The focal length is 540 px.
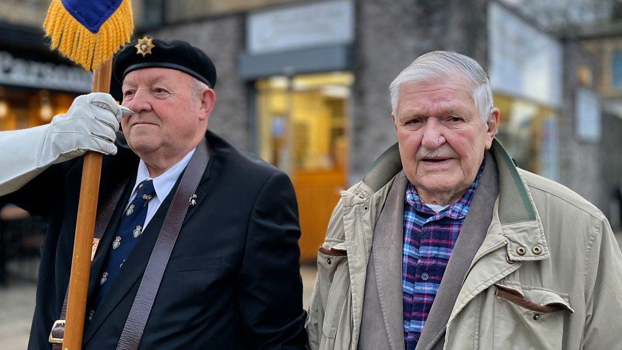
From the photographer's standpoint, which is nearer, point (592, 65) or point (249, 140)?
point (249, 140)

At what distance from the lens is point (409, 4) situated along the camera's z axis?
697cm

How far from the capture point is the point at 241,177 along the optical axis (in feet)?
6.92

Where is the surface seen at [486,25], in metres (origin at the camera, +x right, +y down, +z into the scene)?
(2.23, -1.91, 6.91)

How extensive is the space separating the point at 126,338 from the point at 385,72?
5.89m

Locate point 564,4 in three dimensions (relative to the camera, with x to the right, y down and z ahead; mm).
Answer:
(6147, -4130, 13148)

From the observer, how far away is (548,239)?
5.32 feet

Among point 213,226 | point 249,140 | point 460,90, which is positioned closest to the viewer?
point 460,90

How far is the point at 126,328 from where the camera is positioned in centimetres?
181

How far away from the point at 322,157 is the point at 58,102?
213 inches

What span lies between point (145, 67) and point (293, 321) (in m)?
1.11

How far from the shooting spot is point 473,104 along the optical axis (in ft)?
5.56

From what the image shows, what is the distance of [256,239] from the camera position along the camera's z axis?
1979mm

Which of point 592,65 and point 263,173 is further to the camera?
point 592,65

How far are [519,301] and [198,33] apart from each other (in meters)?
8.43

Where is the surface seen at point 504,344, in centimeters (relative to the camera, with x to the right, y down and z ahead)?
(54, 47, 152)

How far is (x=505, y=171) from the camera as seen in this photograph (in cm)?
176

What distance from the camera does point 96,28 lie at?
1.88 meters

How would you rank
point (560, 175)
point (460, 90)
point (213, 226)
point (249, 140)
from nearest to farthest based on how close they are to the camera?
point (460, 90), point (213, 226), point (249, 140), point (560, 175)

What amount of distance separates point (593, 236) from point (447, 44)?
17.7 feet

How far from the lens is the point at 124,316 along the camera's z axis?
1850 mm

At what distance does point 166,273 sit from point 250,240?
0.31 metres

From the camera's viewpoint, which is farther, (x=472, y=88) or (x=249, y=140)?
(x=249, y=140)
